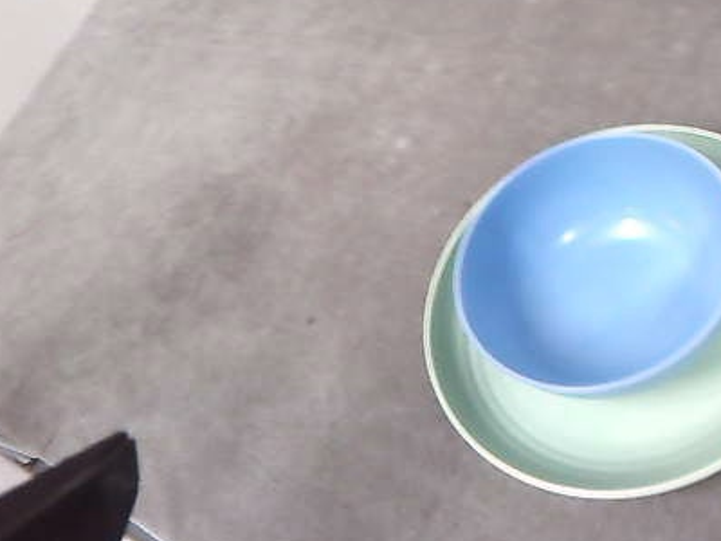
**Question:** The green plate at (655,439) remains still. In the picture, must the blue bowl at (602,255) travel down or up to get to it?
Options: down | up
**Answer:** down

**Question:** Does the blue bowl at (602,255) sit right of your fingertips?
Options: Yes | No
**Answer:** Yes

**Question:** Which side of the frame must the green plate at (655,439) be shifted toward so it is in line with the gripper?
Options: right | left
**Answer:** left

